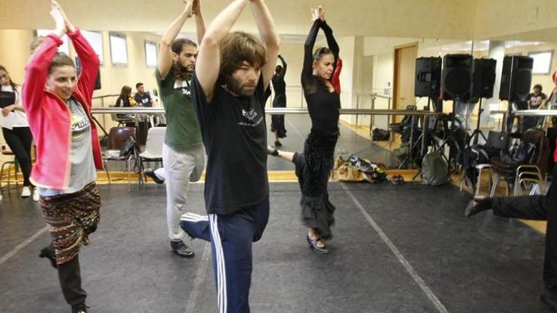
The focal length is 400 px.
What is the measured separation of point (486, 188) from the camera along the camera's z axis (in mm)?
5068

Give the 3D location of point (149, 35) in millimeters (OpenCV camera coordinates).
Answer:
(-1931, -1805, 6058)

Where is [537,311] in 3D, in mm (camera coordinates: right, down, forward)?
(1571, 936, 2383)

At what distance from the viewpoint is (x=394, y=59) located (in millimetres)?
7778

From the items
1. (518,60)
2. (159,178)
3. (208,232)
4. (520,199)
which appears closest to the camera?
(208,232)

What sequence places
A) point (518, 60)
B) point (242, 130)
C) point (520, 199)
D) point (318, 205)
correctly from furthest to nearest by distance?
point (518, 60) → point (318, 205) → point (520, 199) → point (242, 130)

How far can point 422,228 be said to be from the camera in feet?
12.1

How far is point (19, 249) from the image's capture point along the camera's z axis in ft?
10.8

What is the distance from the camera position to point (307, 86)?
289 centimetres

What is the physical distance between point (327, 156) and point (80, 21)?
4456 mm

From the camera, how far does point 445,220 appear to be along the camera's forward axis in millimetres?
3910

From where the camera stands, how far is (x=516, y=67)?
4.78m

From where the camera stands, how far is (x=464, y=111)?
5.70 meters

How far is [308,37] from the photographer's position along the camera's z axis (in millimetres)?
2785

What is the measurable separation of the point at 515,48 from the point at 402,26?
5.14ft

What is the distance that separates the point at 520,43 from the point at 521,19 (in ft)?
1.08

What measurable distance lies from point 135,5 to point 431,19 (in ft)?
14.2

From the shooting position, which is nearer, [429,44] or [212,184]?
[212,184]

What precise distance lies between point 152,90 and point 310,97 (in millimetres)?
5204

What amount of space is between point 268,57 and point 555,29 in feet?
14.3

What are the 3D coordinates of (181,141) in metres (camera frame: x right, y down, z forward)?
(-0.68, -0.11, 2.83)

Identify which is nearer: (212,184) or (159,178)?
(212,184)
